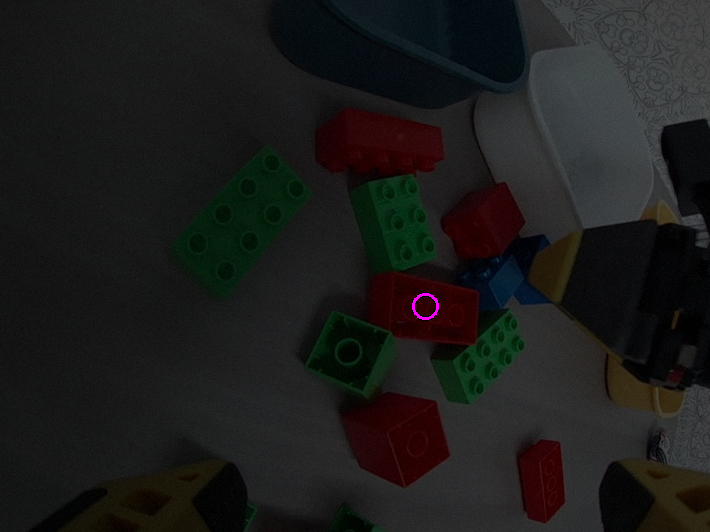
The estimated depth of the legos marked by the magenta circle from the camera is 22 cm.
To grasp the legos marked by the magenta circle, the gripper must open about 3 cm.
